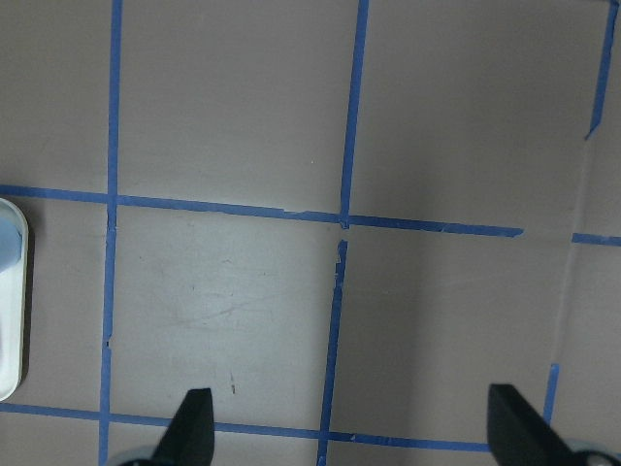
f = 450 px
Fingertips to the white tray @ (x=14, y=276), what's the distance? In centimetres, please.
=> 44.1 cm away.
